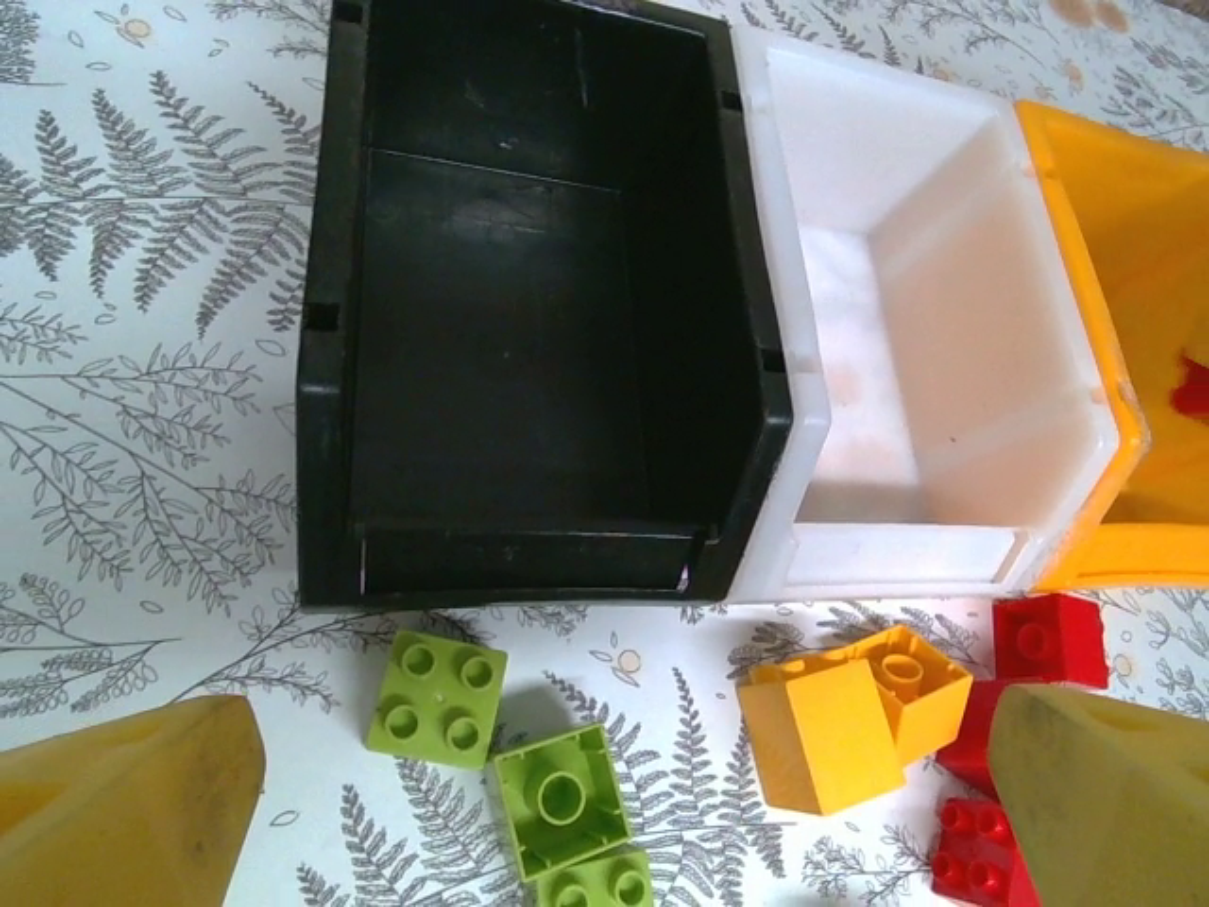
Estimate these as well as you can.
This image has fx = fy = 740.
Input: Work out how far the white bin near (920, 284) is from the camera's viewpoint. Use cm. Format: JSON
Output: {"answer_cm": 31.6}
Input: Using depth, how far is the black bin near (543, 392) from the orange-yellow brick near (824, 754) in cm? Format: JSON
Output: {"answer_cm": 14.6}
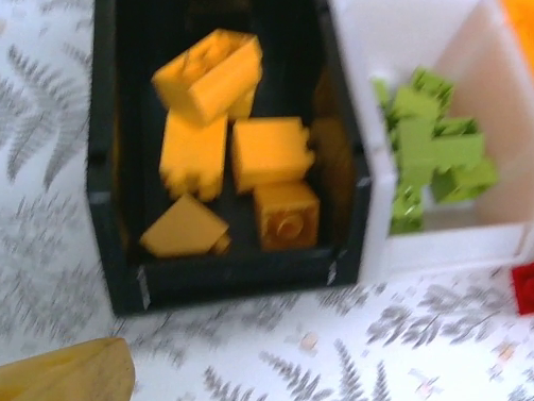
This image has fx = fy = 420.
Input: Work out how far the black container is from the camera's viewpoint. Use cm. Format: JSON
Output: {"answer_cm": 22.7}
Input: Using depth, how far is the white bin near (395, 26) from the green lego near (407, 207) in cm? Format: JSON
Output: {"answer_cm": 12.2}
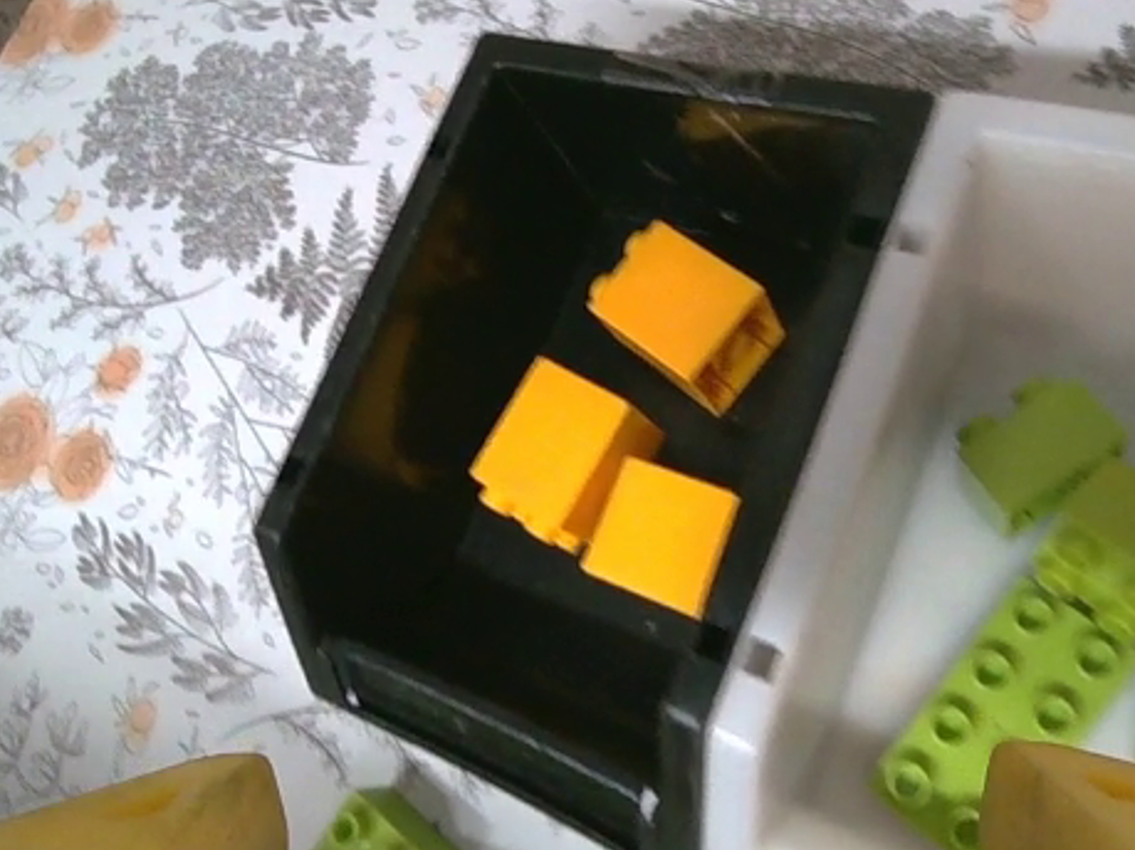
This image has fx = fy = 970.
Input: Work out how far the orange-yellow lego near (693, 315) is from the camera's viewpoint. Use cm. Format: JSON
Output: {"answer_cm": 25.6}
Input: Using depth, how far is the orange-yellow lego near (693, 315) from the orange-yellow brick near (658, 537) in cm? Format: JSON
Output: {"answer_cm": 6.0}
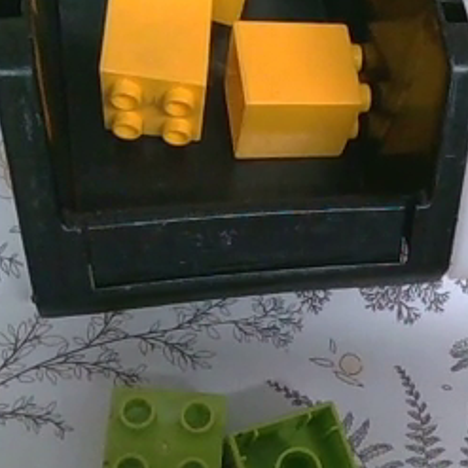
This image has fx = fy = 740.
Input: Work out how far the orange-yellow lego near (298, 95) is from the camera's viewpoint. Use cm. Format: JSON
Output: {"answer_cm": 23.1}
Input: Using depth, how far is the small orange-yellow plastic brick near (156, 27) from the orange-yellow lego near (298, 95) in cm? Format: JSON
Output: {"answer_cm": 4.8}
